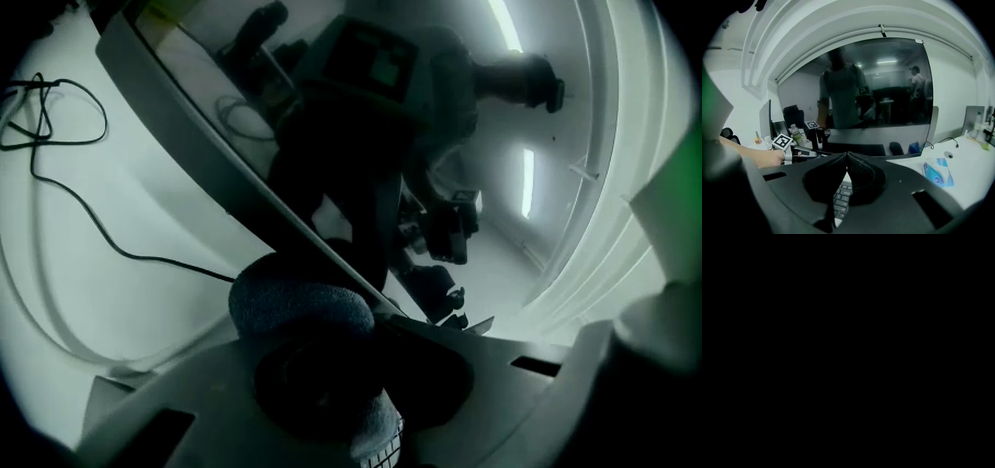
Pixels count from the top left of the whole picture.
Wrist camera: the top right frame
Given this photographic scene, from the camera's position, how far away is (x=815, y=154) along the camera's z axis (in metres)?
0.259

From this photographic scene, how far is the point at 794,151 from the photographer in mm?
209

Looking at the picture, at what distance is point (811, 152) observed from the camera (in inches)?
10.00

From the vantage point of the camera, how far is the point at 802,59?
62.6cm

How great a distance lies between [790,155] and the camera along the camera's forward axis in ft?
0.596

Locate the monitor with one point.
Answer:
(885,82)
